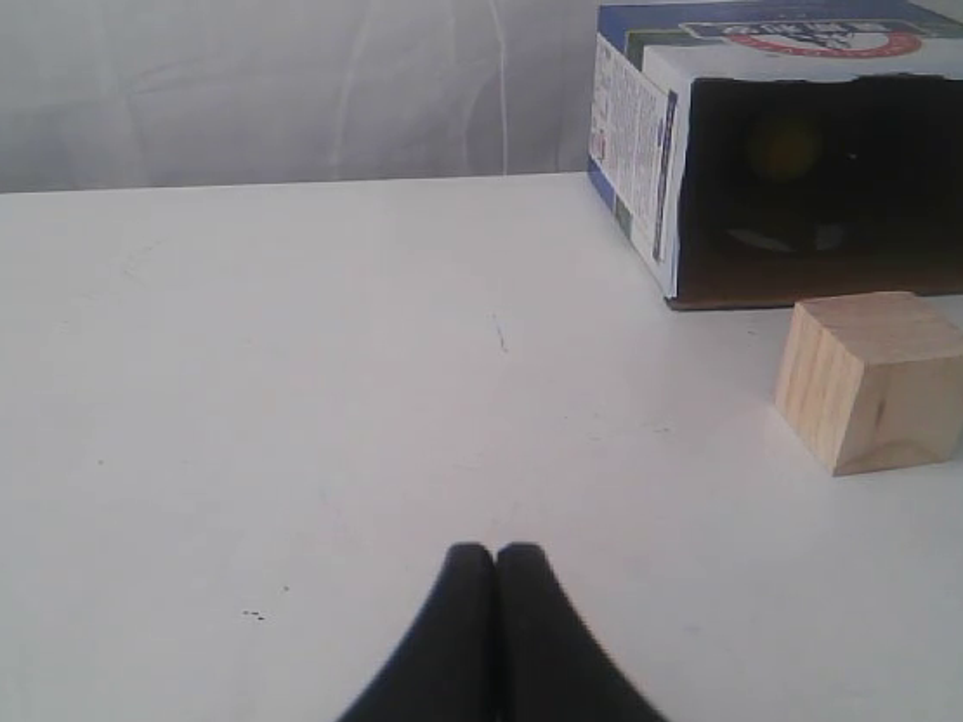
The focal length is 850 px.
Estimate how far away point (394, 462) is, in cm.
38.4
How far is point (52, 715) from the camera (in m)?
0.27
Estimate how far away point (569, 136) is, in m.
0.71
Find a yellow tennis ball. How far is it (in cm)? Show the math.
Pixel: (786, 143)
Endpoints: (786, 115), (786, 181)
Size in the image = 181 - 115 = 66 px
Real size: about 3.7 cm
Depth = focal length * real size / size in the image = 850 * 3.7 / 66 = 47.7 cm
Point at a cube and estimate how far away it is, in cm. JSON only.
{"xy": [878, 377], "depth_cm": 35.7}
